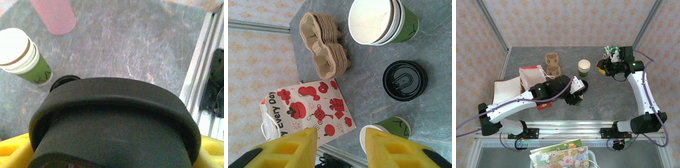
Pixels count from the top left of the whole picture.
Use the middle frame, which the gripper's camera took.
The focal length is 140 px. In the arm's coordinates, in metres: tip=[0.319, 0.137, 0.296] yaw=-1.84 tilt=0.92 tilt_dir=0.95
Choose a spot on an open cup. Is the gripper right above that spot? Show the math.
Open cup: at (389, 126)
Going straight down, the gripper lands at: (451, 85)
Error right in the picture ≈ -0.077 m
Error up in the picture ≈ -0.091 m
Picture right, in the arm's axes = (cos(yaw), sin(yaw)) = (cos(-1.84), sin(-1.84)) = (-0.266, -0.964)
Picture up, in the arm's axes = (-sin(yaw), cos(yaw)) = (0.964, -0.266)
Move = error right × picture right + error up × picture up = -0.077 × (-0.266, -0.964) + (-0.091) × (0.964, -0.266) = (-0.067, 0.098) m
Target = tip + move = (0.319, 0.137) + (-0.067, 0.098) = (0.252, 0.235) m
Length of the move = √((-0.067)² + 0.098²) = 0.119 m
Lined up (within 0.02 m)? 0.119 ≥ 0.02, so no
